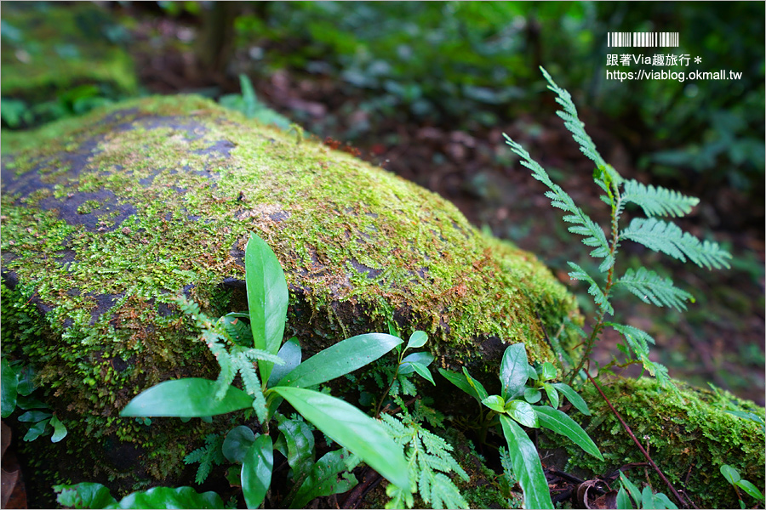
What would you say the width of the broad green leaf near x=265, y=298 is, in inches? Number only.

0.7

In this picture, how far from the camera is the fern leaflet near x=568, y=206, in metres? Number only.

0.252

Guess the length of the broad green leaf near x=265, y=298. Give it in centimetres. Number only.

6.2

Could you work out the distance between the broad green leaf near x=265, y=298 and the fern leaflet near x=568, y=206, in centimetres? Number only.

15.2

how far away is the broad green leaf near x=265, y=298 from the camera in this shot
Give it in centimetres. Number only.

22.1

